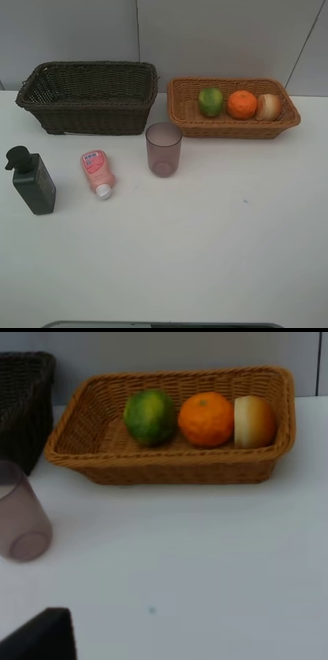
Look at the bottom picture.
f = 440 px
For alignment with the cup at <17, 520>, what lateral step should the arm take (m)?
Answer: That's 0.193 m left.
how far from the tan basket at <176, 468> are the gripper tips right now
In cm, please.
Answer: It's 36.1 cm.
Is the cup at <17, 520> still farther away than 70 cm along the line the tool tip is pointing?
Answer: no
